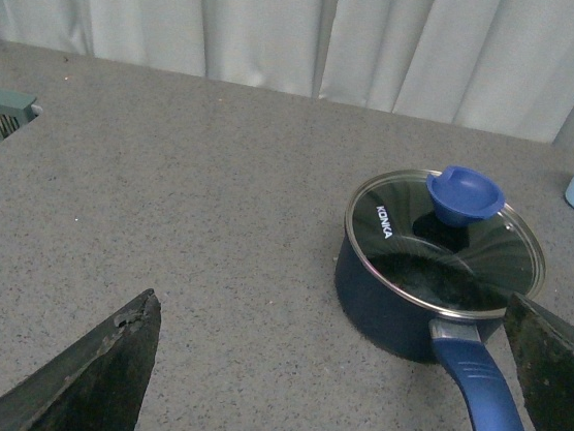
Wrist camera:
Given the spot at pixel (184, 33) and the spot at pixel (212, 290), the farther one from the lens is the spot at pixel (184, 33).
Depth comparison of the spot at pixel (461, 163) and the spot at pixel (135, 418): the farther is the spot at pixel (461, 163).
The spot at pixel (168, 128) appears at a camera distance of 580 mm.
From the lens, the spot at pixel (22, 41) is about 738 mm away.
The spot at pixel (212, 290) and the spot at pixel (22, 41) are 654 mm apart.
